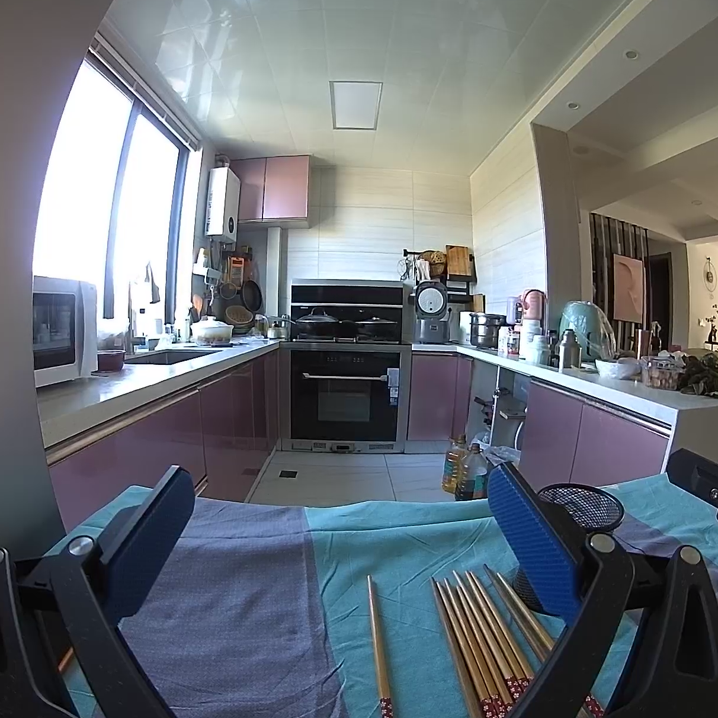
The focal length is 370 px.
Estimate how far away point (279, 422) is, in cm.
249.0
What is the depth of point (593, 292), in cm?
288.9
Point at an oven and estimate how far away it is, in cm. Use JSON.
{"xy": [343, 397], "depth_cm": 247.3}
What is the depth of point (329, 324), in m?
2.579
